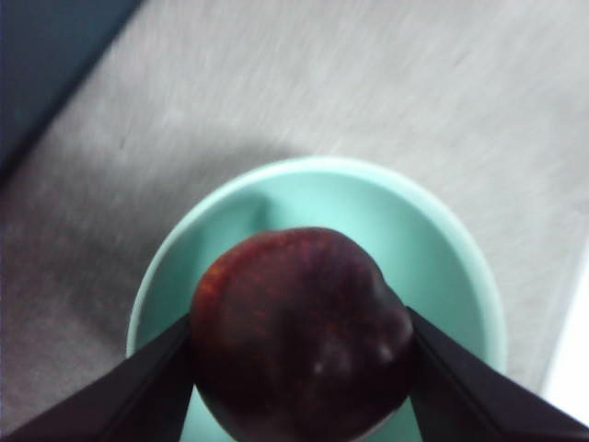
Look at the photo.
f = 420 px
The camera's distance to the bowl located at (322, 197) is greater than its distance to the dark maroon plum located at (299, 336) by 6.2 cm.
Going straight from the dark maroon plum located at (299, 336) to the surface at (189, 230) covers 5.7 cm.
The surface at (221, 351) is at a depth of 10.1 cm.
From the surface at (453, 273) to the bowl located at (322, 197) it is 5.5 cm.
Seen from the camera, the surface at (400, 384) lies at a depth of 9.9 cm.
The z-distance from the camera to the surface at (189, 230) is 13.4 cm.
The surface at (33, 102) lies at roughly 17.3 cm from the camera.
